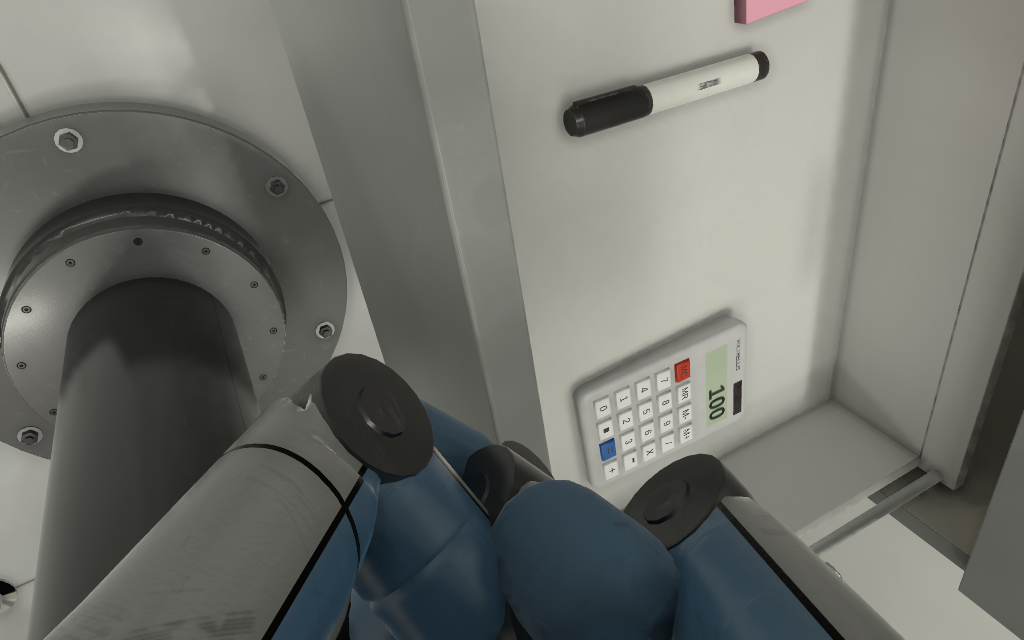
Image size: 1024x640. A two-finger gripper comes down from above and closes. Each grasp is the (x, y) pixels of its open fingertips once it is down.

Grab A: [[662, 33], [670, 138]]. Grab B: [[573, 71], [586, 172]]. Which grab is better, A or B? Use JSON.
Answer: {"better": "A", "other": "off_balance"}

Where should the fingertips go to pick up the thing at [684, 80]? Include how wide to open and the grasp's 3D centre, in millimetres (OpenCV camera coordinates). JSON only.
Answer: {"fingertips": [[663, 55], [664, 121]], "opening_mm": 38, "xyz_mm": [88, -134, 394]}

